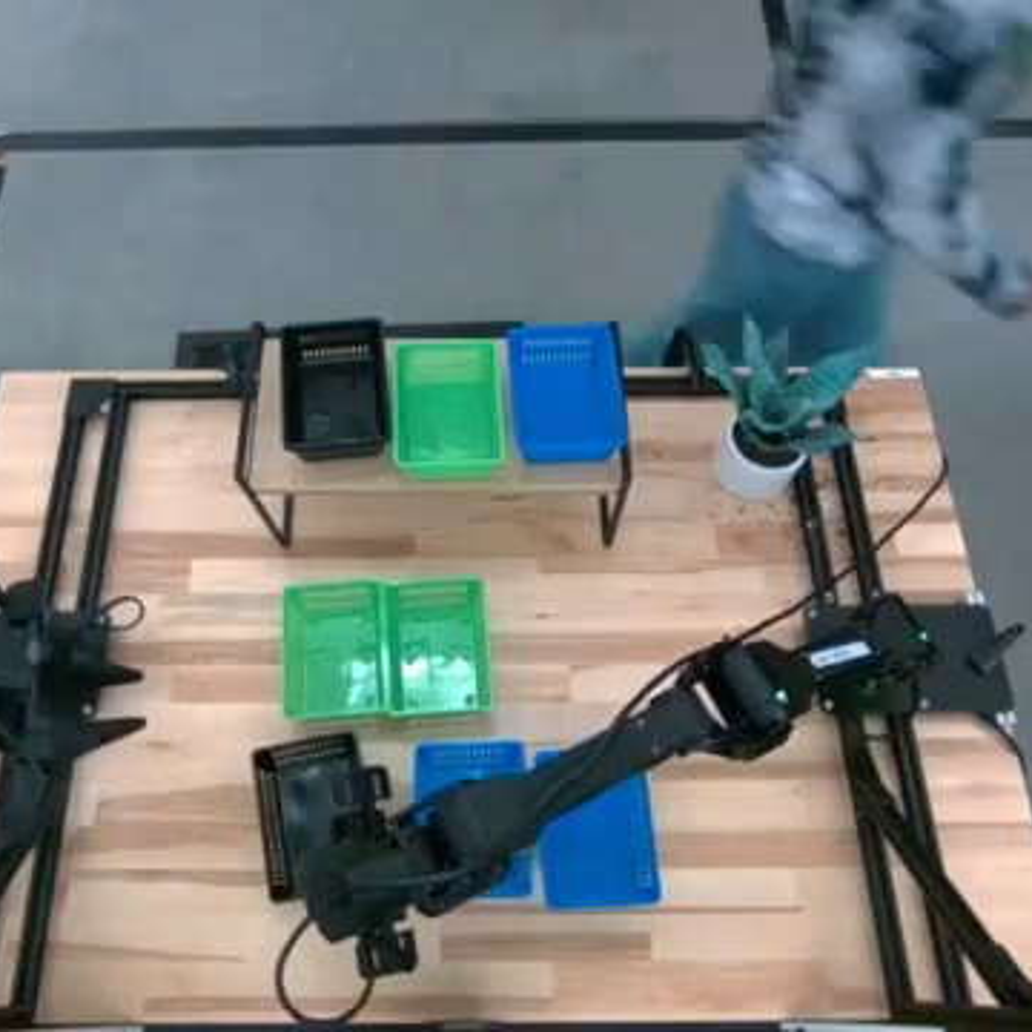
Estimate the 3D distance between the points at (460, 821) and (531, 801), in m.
0.057
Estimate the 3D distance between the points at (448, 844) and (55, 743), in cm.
29.5
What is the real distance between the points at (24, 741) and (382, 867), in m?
0.276
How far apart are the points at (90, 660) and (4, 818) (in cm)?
13.1
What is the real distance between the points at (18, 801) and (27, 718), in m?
0.067
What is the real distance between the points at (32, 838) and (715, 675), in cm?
52.9
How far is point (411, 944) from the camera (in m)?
0.814
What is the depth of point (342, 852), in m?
0.784
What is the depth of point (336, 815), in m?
0.852
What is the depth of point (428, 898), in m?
0.699
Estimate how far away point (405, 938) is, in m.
0.812
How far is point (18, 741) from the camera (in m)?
0.646
